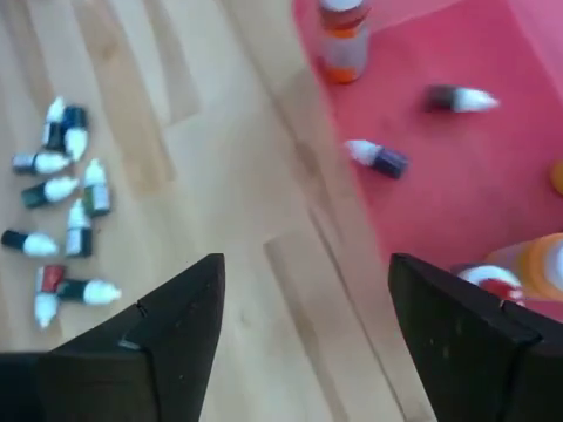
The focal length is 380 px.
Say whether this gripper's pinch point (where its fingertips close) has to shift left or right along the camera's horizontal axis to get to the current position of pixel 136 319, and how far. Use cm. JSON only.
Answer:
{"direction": "left", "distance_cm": 3.6}

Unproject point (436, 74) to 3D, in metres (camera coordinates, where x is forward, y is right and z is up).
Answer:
(0.303, 0.124, 0.109)

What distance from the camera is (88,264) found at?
12.40 inches

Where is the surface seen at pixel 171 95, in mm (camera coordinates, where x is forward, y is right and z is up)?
(339, -97, 102)

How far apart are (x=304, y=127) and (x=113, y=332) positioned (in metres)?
0.269

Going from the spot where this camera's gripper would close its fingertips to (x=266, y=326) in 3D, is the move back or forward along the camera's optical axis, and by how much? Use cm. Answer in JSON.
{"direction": "forward", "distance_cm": 17.3}

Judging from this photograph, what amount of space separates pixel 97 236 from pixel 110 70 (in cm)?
15.7

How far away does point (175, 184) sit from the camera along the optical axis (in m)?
0.319

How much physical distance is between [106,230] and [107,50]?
0.175 meters

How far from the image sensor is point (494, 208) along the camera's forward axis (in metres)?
0.275

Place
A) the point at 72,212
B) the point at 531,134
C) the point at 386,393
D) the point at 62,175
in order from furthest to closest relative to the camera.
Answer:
1. the point at 62,175
2. the point at 72,212
3. the point at 531,134
4. the point at 386,393

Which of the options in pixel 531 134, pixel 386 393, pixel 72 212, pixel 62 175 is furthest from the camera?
pixel 62 175

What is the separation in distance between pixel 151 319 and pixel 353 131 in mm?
263

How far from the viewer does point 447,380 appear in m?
0.083

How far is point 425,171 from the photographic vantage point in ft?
0.946

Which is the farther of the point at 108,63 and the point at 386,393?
the point at 108,63

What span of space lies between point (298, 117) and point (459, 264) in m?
0.166

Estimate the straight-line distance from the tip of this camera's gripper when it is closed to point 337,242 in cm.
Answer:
18.1

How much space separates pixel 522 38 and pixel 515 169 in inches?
4.31

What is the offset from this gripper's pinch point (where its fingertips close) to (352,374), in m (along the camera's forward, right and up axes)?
(0.156, 0.039, -0.095)

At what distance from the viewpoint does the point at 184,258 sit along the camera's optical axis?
0.303m

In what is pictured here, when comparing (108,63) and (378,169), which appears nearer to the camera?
(378,169)

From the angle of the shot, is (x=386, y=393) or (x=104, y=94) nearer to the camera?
(x=386, y=393)

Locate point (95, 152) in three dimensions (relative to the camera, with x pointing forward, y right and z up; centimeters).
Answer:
(33.8, -16.5, 5.2)

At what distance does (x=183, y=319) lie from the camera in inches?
2.78

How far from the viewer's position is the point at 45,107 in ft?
1.174

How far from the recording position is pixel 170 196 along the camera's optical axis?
12.48 inches
